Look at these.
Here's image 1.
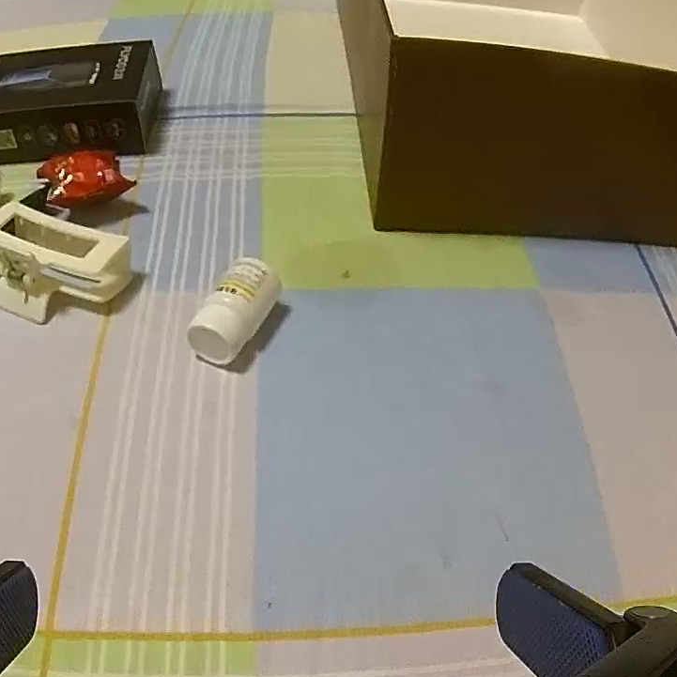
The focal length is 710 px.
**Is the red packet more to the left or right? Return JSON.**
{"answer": "left"}

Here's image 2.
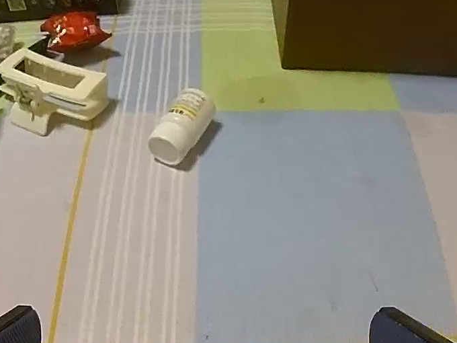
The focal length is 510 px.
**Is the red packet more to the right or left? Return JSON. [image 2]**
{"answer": "left"}

